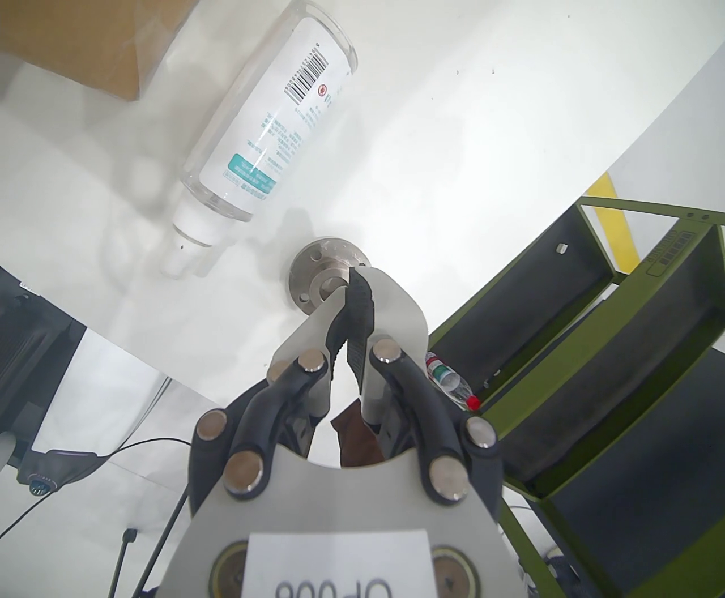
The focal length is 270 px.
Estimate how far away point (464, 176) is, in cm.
17.7
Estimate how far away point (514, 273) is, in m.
0.807
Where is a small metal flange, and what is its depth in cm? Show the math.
Position in the image: (320, 268)
Opposite edges: (290, 294), (351, 244)
Apparent size = √((351 − 290)² + (294 − 244)²) = 79 px
True size ≈ 5.2 cm
Depth = focal length × true size / apparent size = 270 × 5.2 / 79 = 17.8 cm
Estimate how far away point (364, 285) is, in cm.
11.8
